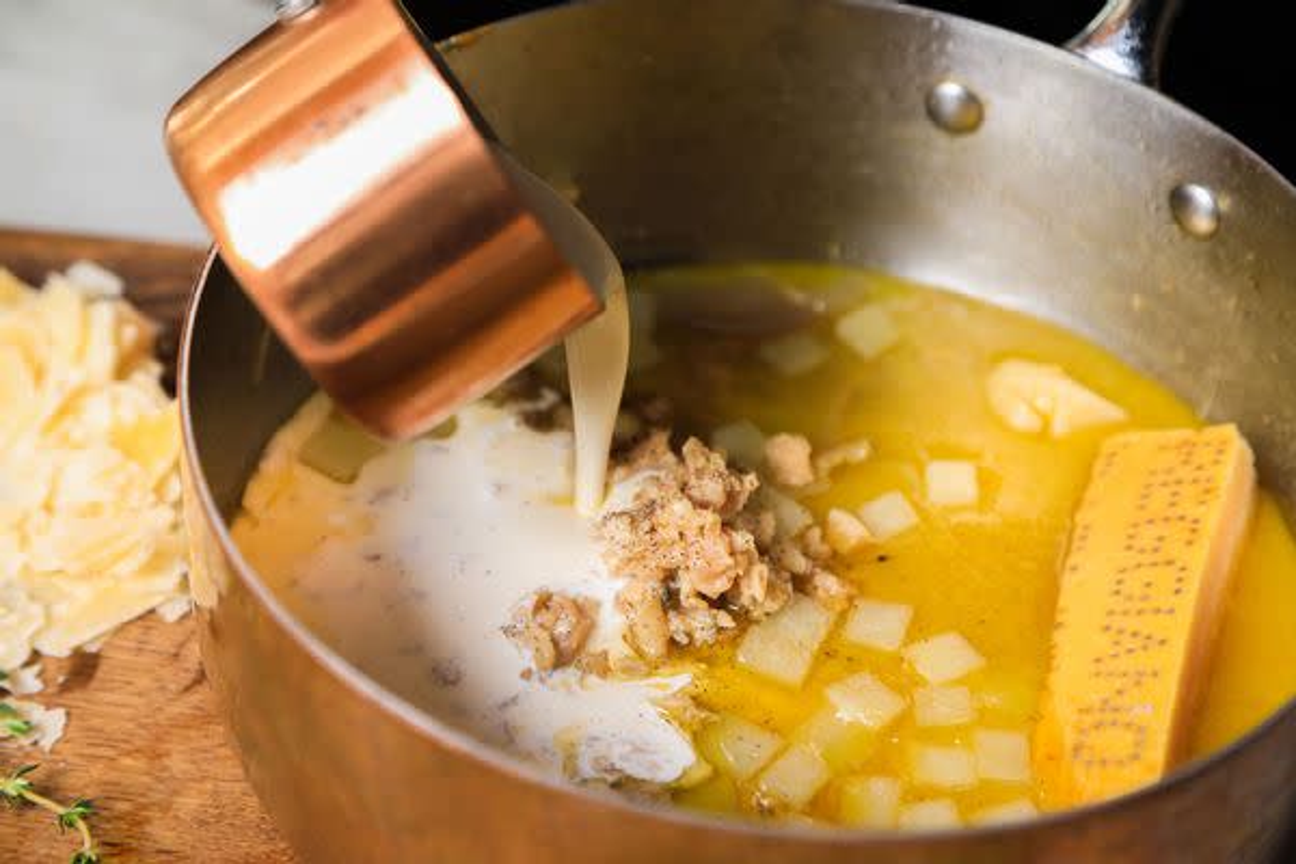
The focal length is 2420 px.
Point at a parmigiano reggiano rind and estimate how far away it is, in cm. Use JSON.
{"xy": [1141, 608], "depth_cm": 49.6}
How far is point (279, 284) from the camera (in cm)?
40.7
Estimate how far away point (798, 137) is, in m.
0.586
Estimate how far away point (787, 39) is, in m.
0.568
